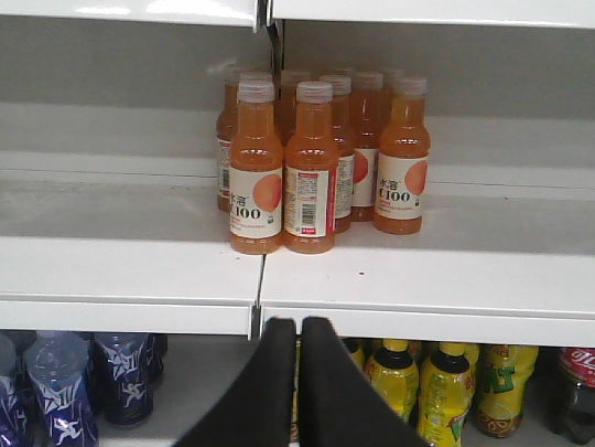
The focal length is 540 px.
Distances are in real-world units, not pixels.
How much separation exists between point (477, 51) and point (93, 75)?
21.72 inches

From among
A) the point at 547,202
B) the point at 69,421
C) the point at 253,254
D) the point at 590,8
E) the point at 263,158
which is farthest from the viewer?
the point at 547,202

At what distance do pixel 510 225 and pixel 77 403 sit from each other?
0.61 metres

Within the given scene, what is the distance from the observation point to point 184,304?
547 mm

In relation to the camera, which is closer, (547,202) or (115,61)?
(115,61)

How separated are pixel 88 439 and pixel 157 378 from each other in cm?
14.7

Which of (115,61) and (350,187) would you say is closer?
(350,187)

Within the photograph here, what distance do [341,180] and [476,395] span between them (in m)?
0.37

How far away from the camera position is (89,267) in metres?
0.60

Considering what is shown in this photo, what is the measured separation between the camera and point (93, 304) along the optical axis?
0.54 m

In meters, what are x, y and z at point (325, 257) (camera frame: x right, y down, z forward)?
(0.033, 0.041, 0.643)

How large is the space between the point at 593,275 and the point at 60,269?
0.59m

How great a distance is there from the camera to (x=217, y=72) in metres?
0.79

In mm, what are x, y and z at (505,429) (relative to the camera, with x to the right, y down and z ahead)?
(291, 290, 771)

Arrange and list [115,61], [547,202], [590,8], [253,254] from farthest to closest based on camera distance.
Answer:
[547,202] → [115,61] → [253,254] → [590,8]

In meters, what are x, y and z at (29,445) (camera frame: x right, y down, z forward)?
(-0.351, 0.290, 0.721)

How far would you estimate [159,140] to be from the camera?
2.717 feet

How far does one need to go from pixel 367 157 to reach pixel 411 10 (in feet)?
0.96

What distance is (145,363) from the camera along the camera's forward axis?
780mm

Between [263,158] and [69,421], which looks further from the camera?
[69,421]

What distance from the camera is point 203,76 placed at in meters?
0.79

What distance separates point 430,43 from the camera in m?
0.77

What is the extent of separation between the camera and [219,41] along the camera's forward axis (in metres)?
0.77
